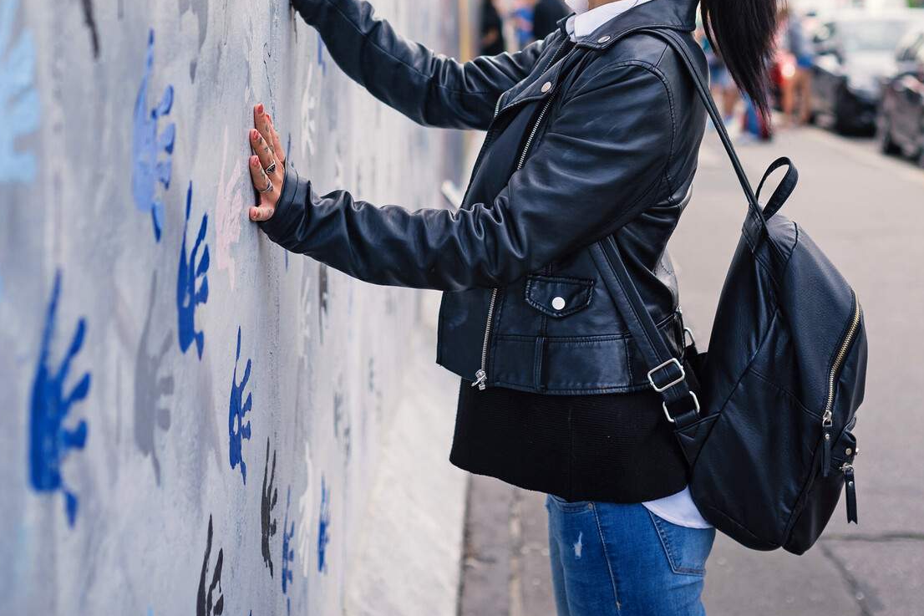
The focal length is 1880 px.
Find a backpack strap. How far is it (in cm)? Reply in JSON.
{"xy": [626, 289], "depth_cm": 200.5}
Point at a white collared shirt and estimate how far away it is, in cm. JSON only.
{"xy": [580, 29], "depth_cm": 212.7}
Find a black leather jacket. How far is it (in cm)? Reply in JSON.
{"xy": [520, 190], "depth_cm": 194.3}
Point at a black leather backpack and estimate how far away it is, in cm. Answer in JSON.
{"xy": [762, 373], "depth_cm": 202.9}
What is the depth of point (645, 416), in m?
2.025
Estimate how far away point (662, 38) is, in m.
2.026
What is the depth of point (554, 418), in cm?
202.9
